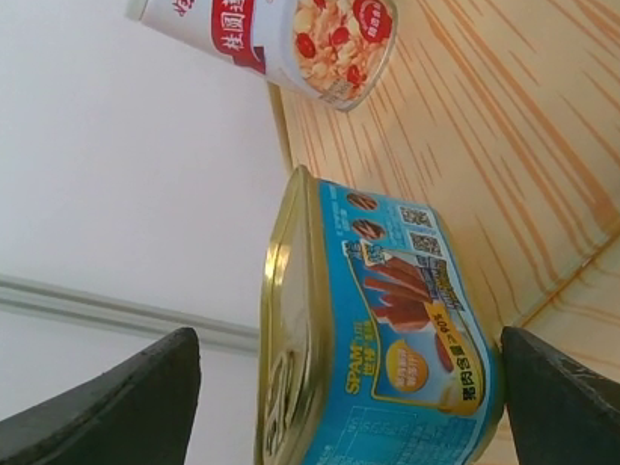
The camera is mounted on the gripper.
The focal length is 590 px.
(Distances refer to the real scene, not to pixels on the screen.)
est. distance point (204, 248) to point (587, 53): 0.654 m
straight-line distance point (266, 204) to point (503, 11): 0.558 m
point (305, 68) observed depth: 0.298 m
point (305, 68) / point (172, 213) distance: 0.474 m
point (564, 378) z distance from camera: 0.100 m
point (503, 11) distance to camera: 0.219 m
depth reading for point (587, 53): 0.171 m
point (266, 204) distance from lens: 0.760 m
